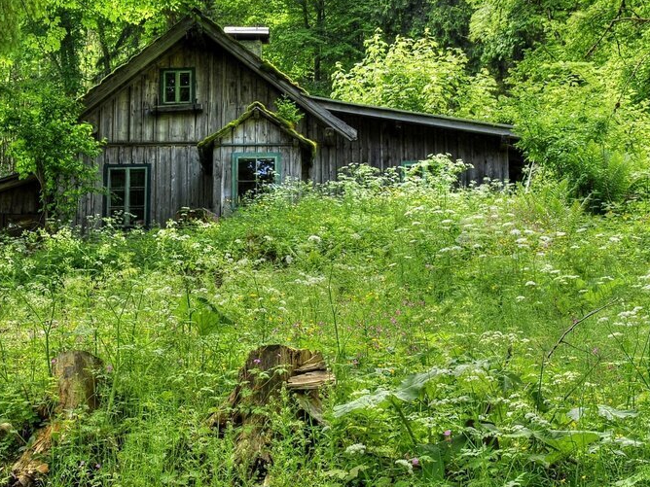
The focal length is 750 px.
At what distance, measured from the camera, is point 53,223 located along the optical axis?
1443 centimetres

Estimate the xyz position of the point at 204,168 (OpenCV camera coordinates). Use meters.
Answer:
(-3.05, -1.90, 18.67)

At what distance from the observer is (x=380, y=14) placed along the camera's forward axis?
3201 cm

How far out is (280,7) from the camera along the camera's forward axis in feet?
108

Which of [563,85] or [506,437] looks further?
[563,85]

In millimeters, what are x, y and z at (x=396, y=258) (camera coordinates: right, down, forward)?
(863, 171, 9280)

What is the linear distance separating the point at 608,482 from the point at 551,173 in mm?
13194

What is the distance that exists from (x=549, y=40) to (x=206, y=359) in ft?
81.9

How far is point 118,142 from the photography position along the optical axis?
18885mm

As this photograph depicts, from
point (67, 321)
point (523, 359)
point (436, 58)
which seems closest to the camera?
point (523, 359)

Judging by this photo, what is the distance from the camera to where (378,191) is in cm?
1436

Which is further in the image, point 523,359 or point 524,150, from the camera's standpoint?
point 524,150

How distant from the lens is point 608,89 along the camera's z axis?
2089 centimetres

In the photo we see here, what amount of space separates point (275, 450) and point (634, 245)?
8.25 m

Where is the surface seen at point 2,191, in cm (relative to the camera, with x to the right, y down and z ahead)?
(-885, -141, 1978)

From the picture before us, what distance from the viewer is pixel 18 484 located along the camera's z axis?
4.08 meters

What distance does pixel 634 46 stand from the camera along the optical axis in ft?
71.7

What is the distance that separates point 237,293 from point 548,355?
2.62 metres

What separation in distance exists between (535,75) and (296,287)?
2195 centimetres

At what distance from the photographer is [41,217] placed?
57.0 ft

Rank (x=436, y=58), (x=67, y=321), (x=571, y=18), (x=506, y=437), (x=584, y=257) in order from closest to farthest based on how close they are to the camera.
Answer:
(x=506, y=437), (x=67, y=321), (x=584, y=257), (x=571, y=18), (x=436, y=58)

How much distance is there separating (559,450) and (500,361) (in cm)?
109

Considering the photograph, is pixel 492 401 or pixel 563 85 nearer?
pixel 492 401
